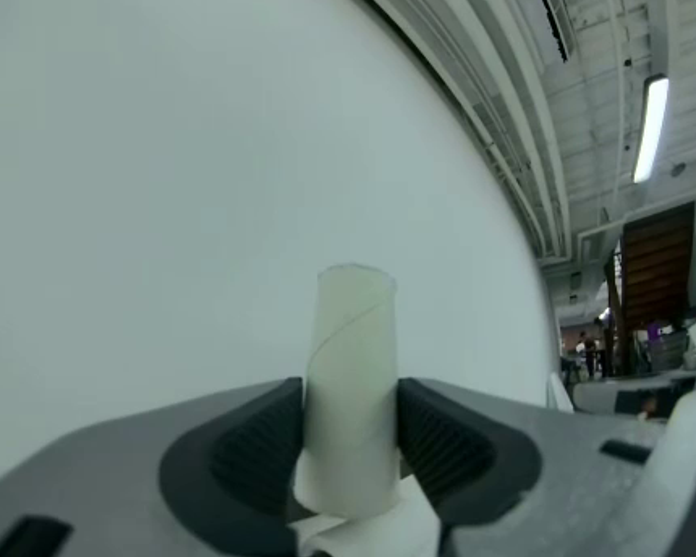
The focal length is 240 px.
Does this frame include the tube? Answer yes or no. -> Yes.
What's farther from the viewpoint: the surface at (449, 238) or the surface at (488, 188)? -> The surface at (488, 188).
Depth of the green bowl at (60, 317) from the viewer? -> No green bowl visible.
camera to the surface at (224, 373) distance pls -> About 0.195 meters.
